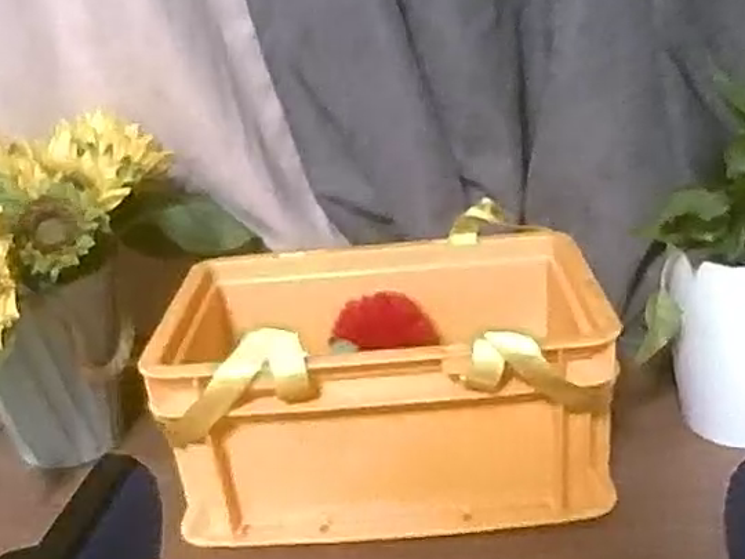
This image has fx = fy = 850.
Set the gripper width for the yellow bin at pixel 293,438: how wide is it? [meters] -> about 0.274 meters
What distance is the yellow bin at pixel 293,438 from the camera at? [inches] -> about 19.5 inches
